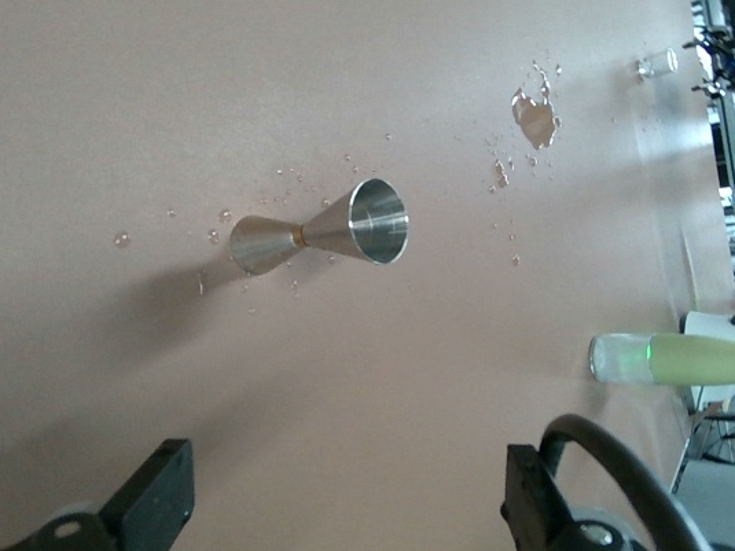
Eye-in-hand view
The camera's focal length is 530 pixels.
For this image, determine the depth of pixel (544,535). 0.113 meters
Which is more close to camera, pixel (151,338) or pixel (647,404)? pixel (151,338)
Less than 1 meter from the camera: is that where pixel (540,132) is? yep
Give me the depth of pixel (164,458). 0.139 meters
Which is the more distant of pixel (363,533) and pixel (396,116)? pixel (396,116)
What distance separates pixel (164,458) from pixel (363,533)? 0.331 meters
